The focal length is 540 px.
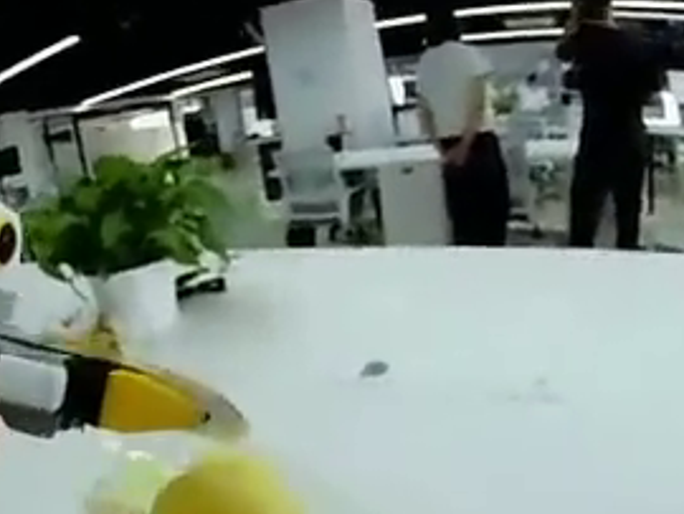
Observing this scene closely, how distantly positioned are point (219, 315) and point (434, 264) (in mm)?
455

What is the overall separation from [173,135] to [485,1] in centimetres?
393.9

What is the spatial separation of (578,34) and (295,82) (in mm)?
3595

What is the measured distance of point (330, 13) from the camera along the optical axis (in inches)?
212.96

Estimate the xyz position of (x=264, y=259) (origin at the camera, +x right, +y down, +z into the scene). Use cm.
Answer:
(-19.3, 0.6, 133.2)

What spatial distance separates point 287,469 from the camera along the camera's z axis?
0.489 metres

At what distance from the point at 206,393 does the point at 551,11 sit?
263.42 inches

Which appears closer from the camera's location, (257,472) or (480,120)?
(257,472)

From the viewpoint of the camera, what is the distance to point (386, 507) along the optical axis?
0.422m

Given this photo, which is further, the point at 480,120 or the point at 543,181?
the point at 543,181

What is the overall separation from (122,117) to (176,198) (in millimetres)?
5285

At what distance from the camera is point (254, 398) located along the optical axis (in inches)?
25.03

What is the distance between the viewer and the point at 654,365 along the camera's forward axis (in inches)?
23.06

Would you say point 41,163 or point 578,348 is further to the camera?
point 41,163

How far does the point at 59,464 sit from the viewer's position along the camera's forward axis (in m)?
0.515

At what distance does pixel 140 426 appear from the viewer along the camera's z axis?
0.722ft

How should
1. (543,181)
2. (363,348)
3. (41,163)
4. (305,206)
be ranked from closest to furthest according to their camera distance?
(363,348) → (543,181) → (305,206) → (41,163)

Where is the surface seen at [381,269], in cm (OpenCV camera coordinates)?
(8.2, 2.5, 111.7)

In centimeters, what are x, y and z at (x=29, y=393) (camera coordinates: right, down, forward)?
(-13.4, 5.7, 19.6)

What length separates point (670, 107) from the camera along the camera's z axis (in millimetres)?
2869

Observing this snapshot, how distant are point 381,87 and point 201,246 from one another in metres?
5.257

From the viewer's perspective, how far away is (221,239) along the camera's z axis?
953mm

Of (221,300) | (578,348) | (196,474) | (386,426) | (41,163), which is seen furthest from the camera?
(41,163)
